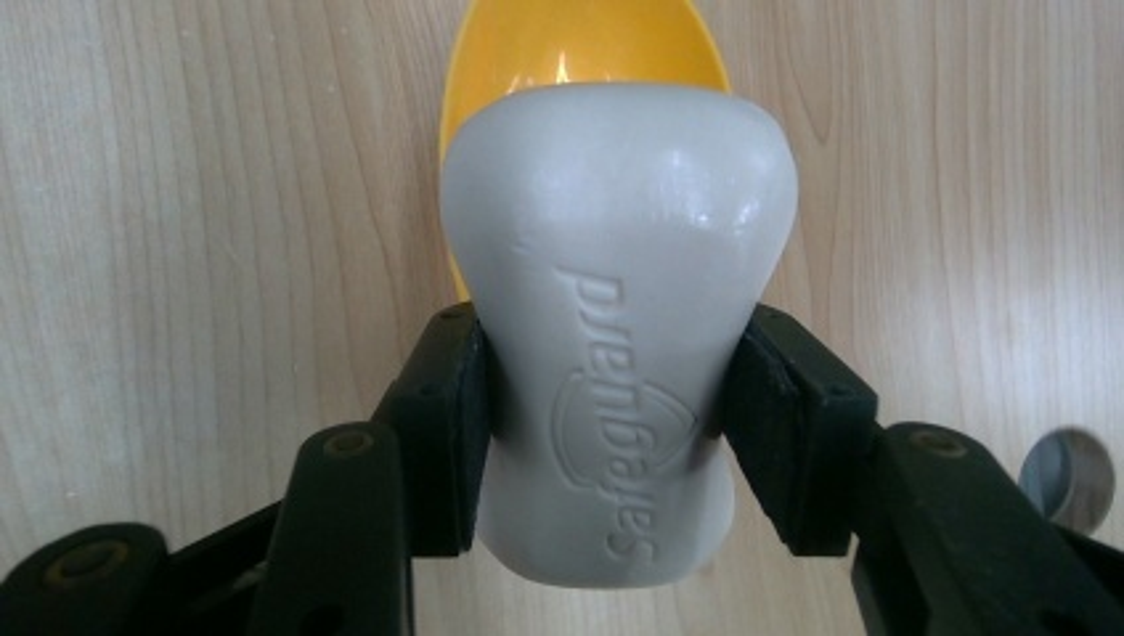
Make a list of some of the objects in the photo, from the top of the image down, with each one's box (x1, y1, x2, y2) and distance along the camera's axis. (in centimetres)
1. round metal object: [909, 429, 968, 458]; 8.1 cm
2. round metal object: [323, 429, 374, 458]; 8.1 cm
3. round metal object: [42, 541, 130, 588]; 6.4 cm

